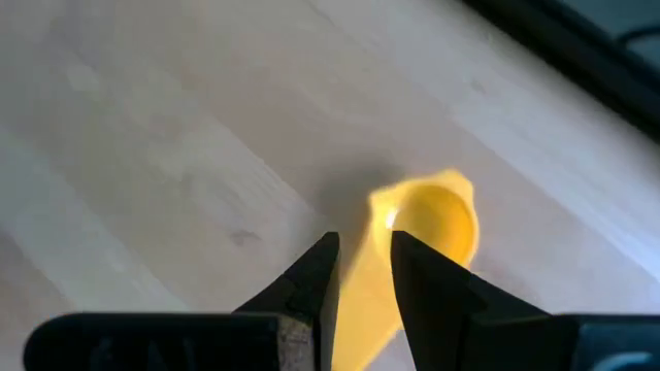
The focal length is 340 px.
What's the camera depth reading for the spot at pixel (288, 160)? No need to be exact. Roughly 21 cm
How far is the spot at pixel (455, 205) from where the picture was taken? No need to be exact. Roughly 17 cm
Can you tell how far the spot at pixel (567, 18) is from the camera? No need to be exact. Roughly 20 cm
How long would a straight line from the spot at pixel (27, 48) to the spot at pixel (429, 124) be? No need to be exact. Roughly 28 cm
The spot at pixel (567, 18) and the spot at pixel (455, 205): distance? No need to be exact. Roughly 14 cm
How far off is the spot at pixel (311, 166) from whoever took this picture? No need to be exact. Roughly 21 cm
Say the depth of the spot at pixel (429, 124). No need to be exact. Roughly 21 cm
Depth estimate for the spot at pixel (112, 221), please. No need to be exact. Roughly 21 cm
